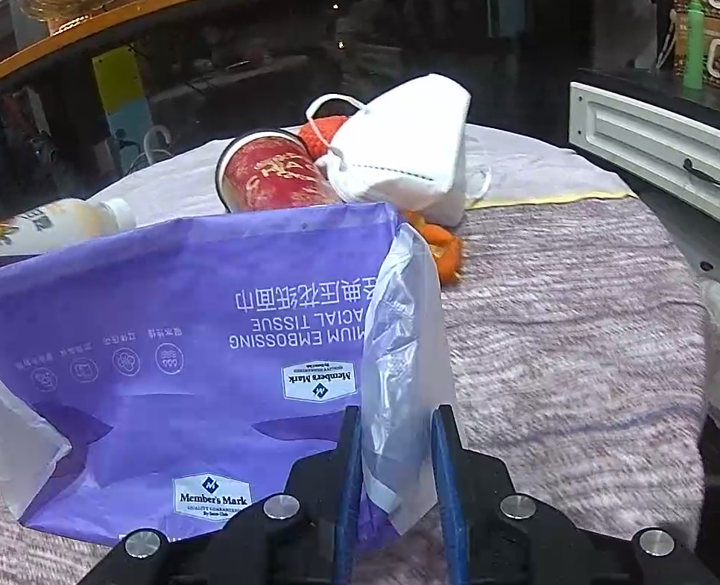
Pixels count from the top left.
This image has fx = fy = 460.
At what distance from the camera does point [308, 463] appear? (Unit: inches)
Its depth is about 3.6 inches.
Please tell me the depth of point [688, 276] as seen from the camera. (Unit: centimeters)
Estimated at 26.2 centimeters.
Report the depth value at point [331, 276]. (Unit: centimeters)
The depth is 13.0 centimeters.
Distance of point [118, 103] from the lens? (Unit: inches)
Estimated at 47.7 inches.
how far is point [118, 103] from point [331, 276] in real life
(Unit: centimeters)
Roughly 144.4 centimeters.
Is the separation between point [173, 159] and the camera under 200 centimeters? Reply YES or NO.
YES
